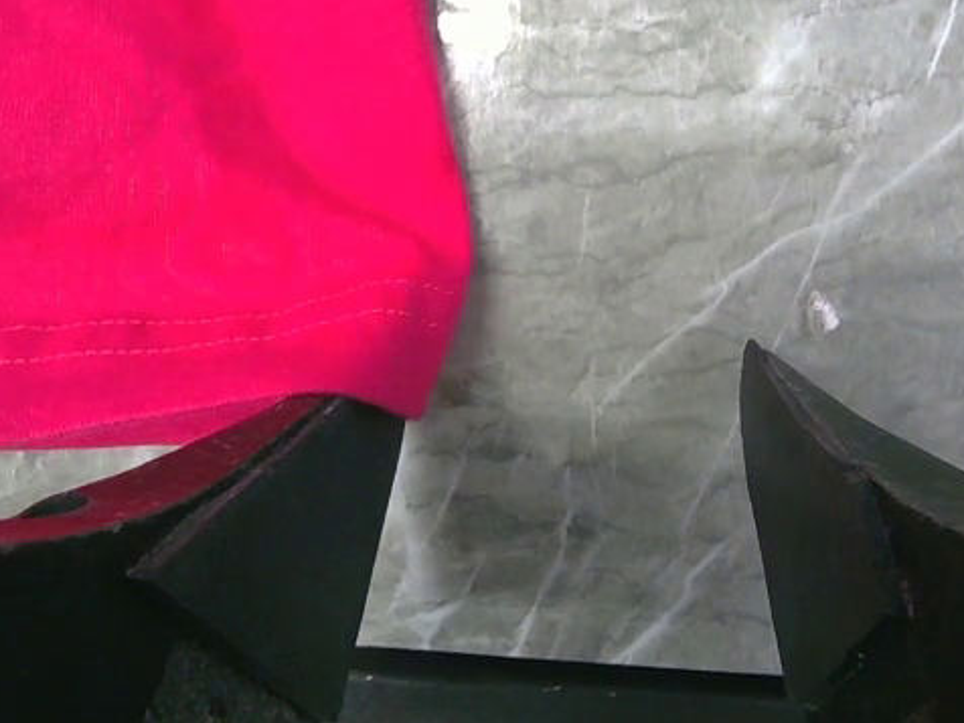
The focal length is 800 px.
Question: From the jaws, how far left or right is the red cloth at (203, 223), in centimeters? Reply in plain English.
Answer: The left/right displacement of the red cloth at (203, 223) relative to the tool tip is 6.5 centimeters to the left.

Question: Along the approach vector, what's the offset from the TCP to the red cloth at (203, 223), in centimeters? Reply in plain English.
Answer: In the pointing direction, the distance still to close between the jaws and the red cloth at (203, 223) is 1.5 centimeters.

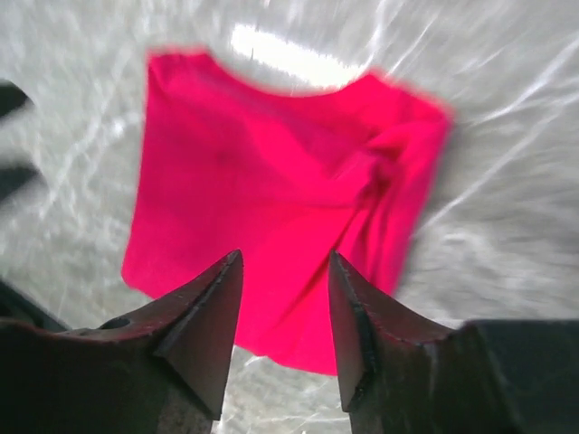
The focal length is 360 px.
Question: From the jaws, how far left or right is the red cloth at (204, 198), in centimeters? Reply in plain English.
Answer: The left/right displacement of the red cloth at (204, 198) relative to the tool tip is 7.4 centimeters to the left.

Question: Along the approach vector, what's the offset from the TCP to the red cloth at (204, 198), in centimeters? Reply in plain English.
Answer: In the pointing direction, the distance still to close between the jaws and the red cloth at (204, 198) is 12.1 centimeters.

